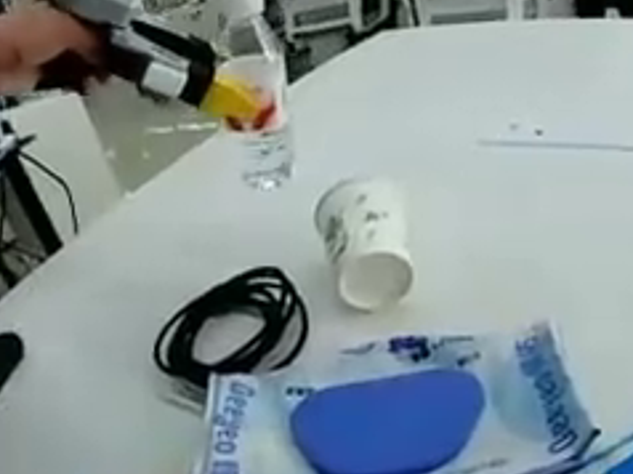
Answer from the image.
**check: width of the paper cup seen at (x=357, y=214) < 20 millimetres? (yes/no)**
no

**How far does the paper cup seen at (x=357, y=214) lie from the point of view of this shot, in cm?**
39.0 centimetres

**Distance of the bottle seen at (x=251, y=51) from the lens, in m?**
0.404 metres

